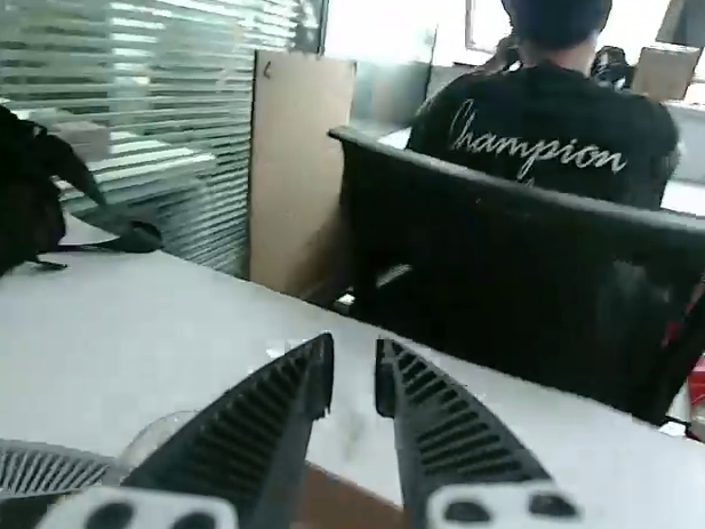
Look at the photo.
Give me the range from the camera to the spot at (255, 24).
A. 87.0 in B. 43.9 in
B
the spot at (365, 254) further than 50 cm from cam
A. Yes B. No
A
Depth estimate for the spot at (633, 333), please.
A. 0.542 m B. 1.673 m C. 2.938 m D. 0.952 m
A
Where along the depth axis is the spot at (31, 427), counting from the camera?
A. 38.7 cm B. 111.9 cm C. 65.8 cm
A
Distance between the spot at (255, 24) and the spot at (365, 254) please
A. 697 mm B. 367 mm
A
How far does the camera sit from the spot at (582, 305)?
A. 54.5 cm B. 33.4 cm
A
